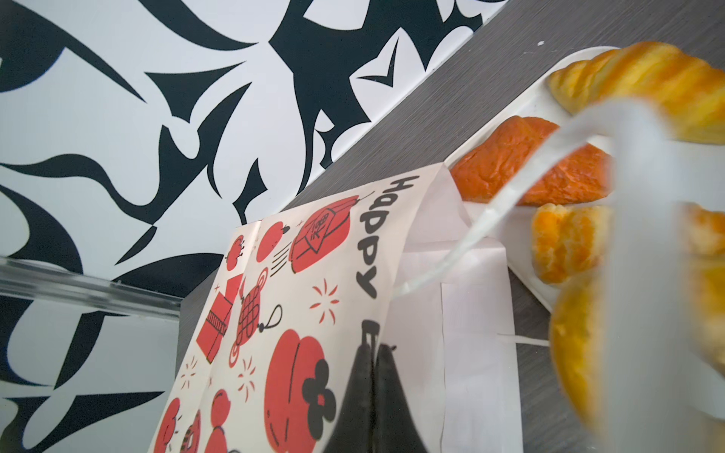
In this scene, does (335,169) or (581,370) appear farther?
(335,169)

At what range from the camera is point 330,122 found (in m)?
0.43

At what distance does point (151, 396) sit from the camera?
0.42 metres

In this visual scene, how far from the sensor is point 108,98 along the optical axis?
0.30 metres

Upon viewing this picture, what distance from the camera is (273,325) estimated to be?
0.431ft

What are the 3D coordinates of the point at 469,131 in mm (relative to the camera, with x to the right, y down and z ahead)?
(126, -103, 325)

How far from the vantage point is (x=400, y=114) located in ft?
1.33

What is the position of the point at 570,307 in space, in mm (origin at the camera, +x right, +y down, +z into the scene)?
(93, 40, 119)

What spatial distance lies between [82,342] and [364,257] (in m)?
0.56

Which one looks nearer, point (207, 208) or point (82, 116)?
point (82, 116)

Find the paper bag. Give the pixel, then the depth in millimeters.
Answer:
(313,313), 114 millimeters

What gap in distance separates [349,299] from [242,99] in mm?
366

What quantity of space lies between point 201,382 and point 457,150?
31.8cm

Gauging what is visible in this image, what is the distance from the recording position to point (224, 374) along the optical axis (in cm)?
14.7

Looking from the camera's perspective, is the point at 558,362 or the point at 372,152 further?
the point at 372,152

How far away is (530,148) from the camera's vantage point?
0.738 ft

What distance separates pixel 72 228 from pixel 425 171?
534mm

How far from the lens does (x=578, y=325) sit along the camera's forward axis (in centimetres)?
11.3
